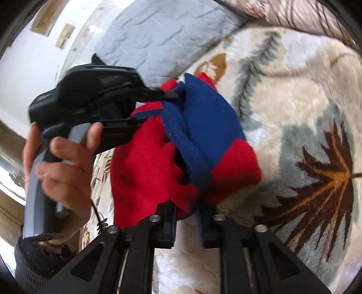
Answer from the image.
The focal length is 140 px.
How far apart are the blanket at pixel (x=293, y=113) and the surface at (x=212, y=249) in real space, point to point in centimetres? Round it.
15
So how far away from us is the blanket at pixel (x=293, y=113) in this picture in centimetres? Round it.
10
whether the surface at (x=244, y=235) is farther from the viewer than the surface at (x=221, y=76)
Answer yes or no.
No.
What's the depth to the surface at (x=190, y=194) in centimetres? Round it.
9
